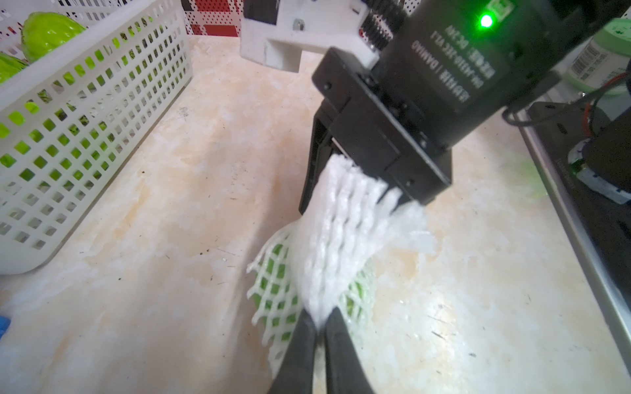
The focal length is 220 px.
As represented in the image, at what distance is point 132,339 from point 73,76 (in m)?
0.18

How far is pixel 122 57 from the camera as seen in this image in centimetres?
20.0

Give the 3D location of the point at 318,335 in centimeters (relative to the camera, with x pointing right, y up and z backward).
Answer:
(0.0, -4.9, -8.2)

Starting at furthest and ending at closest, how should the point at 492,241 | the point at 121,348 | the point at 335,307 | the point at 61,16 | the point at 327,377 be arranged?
the point at 61,16 → the point at 492,241 → the point at 121,348 → the point at 335,307 → the point at 327,377

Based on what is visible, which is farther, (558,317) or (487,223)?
(487,223)

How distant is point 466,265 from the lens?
0.17 m

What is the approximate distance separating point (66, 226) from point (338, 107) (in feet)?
0.79

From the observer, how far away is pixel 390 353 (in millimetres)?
141

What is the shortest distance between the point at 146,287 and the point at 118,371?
0.155ft

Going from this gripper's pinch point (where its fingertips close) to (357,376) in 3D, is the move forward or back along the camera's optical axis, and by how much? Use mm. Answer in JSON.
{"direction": "back", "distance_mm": 35}

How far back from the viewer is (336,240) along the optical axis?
92 millimetres

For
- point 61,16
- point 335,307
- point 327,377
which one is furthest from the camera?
point 61,16

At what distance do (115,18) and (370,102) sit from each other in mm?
227

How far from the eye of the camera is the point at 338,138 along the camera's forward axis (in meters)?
0.09

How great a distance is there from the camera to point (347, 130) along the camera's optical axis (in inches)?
3.49

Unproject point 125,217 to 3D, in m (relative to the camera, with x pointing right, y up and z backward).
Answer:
(-0.175, -0.019, -0.200)

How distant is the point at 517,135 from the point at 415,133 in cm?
24.3

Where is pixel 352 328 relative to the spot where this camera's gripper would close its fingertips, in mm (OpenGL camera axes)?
(18, -16, -22)

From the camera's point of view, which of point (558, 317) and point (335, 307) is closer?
point (335, 307)

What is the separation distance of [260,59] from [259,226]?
11.8cm

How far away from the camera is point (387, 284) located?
16.4 centimetres

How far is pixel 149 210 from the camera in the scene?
0.665ft

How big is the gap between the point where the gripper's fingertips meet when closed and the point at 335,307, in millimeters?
10

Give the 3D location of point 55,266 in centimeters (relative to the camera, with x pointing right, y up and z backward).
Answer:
(-21.1, -5.4, -17.7)

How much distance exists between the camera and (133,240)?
18.8 cm

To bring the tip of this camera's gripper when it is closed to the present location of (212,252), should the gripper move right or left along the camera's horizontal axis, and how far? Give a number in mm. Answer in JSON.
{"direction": "left", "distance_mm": 87}
